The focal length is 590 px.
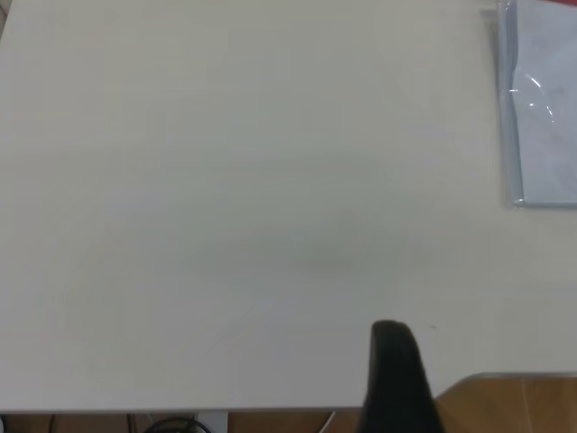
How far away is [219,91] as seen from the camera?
569 mm

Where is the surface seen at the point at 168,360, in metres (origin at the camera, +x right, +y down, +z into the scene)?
(-0.089, 0.108, 0.443)

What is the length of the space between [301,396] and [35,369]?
0.648 ft

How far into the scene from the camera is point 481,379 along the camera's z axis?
436mm

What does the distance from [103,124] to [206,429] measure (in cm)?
71.5

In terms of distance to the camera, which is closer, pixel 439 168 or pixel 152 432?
pixel 439 168

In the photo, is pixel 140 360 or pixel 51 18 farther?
pixel 51 18

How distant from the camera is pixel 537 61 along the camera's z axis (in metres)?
0.57

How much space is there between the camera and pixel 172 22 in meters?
0.61

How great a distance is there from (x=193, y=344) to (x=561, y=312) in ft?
0.93

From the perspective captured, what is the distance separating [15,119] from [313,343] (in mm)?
343

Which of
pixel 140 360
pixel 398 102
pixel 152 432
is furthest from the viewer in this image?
pixel 152 432

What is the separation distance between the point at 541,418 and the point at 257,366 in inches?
33.82

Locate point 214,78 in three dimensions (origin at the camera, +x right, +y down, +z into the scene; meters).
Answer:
(-0.071, -0.133, 0.576)

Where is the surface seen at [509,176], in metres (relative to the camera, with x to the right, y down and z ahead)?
(0.194, -0.035, 0.521)

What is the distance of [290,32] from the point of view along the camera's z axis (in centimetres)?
60.4

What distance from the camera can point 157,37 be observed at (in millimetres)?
603

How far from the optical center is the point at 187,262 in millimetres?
482

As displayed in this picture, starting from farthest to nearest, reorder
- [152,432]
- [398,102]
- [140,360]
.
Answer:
[152,432] → [398,102] → [140,360]

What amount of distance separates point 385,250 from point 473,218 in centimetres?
8.2

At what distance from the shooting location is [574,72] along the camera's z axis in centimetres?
56.5

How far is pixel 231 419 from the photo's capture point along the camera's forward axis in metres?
1.10
